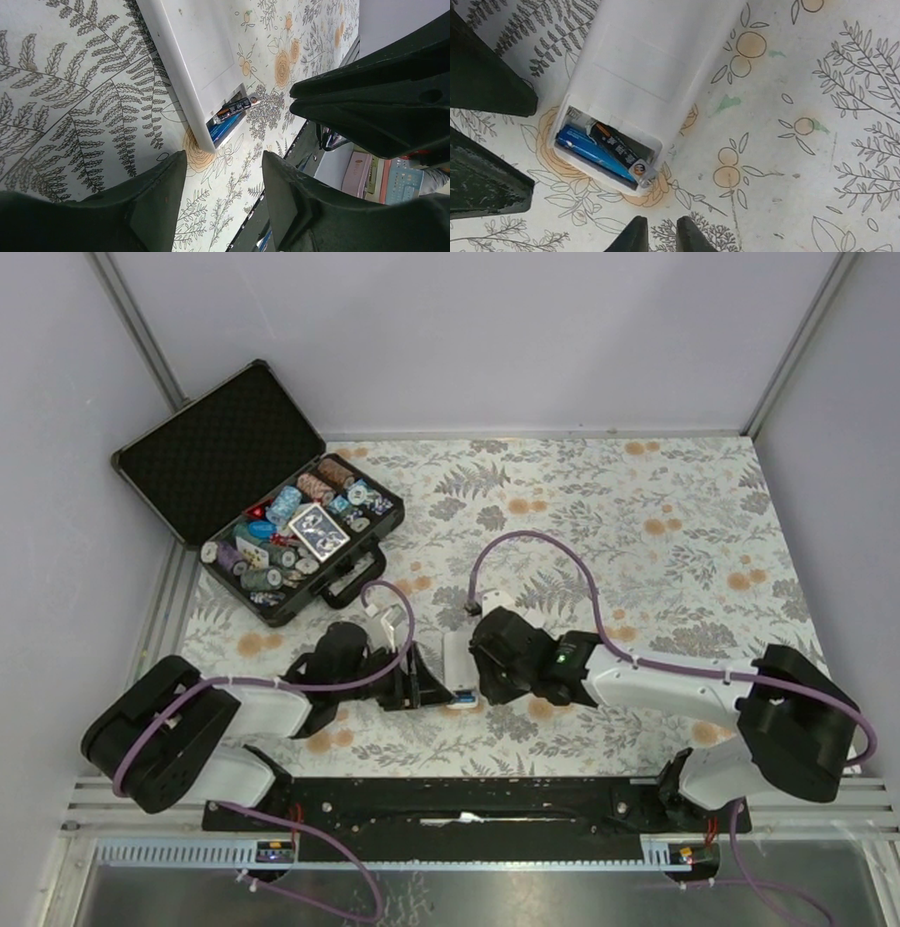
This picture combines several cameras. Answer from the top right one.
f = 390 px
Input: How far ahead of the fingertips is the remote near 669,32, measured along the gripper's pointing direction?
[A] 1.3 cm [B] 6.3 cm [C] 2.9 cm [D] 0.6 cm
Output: B
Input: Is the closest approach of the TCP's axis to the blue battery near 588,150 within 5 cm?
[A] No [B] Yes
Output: B
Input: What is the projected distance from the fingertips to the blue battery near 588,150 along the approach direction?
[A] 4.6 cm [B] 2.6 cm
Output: A
